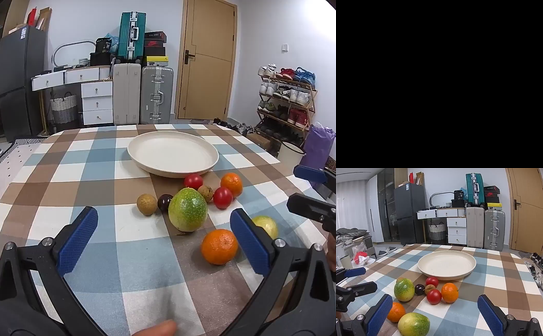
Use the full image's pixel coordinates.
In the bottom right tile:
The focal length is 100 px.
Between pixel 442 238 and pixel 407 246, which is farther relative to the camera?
pixel 442 238

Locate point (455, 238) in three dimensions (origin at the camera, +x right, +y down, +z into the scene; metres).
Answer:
(0.326, -0.291, 2.101)

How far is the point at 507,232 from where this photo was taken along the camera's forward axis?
1995mm

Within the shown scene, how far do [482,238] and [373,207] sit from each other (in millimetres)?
3561

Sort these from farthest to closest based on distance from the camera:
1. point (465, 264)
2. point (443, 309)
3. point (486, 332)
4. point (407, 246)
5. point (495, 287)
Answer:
point (407, 246), point (465, 264), point (495, 287), point (443, 309), point (486, 332)

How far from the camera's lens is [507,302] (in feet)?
0.663

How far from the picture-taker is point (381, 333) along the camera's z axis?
0.137 meters

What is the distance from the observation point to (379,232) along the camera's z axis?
315.4 cm

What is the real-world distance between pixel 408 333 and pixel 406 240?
8.749 ft

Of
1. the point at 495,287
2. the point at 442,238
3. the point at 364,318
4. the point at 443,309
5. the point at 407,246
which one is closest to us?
the point at 364,318

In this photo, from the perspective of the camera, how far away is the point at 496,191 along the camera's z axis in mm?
1512

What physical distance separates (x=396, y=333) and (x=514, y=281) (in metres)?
0.379

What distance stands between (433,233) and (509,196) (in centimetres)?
201.4

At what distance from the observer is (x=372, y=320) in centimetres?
5.4

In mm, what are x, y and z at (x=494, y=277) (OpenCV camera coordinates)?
(193, 81, 315)

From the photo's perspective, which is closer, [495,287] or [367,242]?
[495,287]

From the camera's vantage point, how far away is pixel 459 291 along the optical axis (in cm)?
26.6

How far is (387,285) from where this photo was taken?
0.995 ft

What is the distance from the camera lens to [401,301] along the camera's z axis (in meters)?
0.233

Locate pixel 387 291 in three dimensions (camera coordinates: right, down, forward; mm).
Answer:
(-162, 119, 271)

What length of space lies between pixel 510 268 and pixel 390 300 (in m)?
0.442

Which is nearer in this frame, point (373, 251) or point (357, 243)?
point (357, 243)

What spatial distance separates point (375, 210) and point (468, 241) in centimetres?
314.1
